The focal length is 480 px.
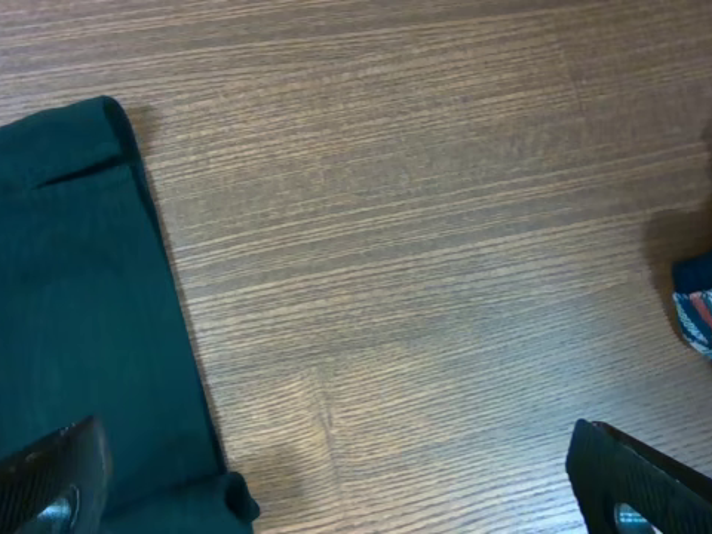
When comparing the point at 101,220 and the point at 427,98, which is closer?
the point at 101,220

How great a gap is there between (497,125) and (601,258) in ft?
0.28

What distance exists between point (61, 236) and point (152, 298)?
0.05 metres

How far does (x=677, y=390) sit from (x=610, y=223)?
3.53 inches

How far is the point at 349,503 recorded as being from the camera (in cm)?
22.3

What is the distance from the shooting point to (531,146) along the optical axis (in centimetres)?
25.0

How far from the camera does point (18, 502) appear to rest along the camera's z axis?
6.8 cm

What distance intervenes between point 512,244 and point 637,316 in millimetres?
73

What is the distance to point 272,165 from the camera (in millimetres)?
240

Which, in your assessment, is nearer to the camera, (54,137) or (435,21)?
(54,137)

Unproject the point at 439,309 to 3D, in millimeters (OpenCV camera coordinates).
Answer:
(41, 21, 237)

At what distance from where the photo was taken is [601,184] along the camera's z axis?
25.0 centimetres

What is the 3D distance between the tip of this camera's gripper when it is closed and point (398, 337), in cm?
14.1

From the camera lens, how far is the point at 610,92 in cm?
25.7

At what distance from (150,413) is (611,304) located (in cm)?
23.0

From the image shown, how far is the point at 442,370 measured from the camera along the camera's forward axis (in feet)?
0.77

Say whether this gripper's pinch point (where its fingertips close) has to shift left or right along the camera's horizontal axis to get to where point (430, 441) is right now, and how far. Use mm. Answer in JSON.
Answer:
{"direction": "right", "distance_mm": 37}

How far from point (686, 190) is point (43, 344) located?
33.0 cm

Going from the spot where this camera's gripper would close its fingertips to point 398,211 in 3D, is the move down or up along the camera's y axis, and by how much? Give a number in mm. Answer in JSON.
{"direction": "up", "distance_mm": 62}

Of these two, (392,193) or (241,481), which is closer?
(241,481)

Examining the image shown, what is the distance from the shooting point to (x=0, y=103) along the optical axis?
234 mm

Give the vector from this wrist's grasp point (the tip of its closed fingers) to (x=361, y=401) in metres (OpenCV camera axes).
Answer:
(0.004, 0.029, 0.134)

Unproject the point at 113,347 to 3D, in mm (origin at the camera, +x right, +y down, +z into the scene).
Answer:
(-114, 38, 223)

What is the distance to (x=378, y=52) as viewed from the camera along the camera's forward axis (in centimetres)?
25.0

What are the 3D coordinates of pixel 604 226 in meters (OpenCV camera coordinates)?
(0.128, -0.021, 0.247)
